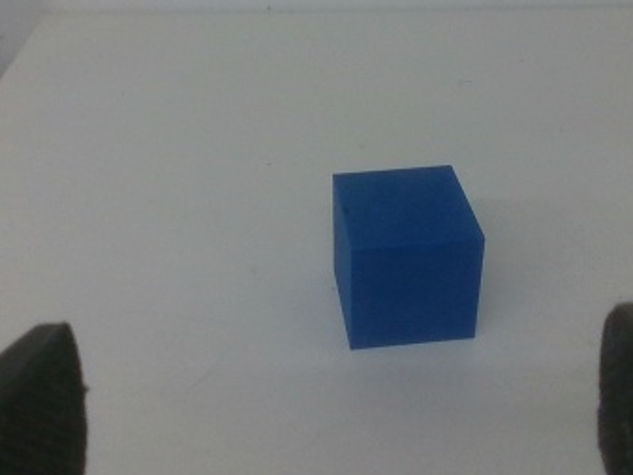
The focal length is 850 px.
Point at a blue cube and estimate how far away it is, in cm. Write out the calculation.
Pixel: (406, 228)
Edges: (402, 169), (416, 343)
Span in pixels = √((416 − 402)² + (343 − 169)²) = 175 px
Physical span ≈ 7.0 cm
Distance from the camera = focal length × physical span ÷ span in pixels = 850 × 7.0 ÷ 175 = 34.0 cm
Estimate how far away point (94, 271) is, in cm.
38.5
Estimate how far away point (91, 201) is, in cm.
43.3
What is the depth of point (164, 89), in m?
0.54
